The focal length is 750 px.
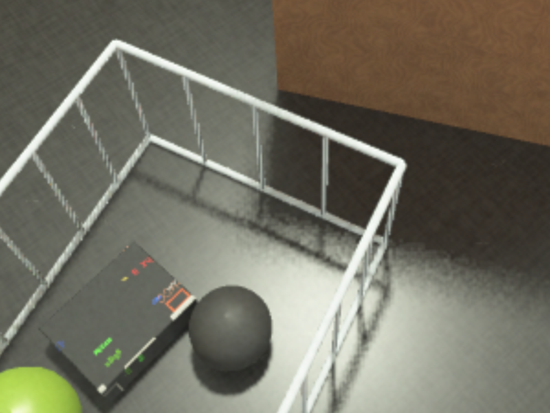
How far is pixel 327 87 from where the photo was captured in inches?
24.46

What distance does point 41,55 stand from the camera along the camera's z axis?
26.34 inches

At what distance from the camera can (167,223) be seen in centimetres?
59.6

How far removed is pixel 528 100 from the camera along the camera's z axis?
1.843ft

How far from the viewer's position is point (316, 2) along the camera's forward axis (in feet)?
1.73

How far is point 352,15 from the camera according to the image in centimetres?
52.9
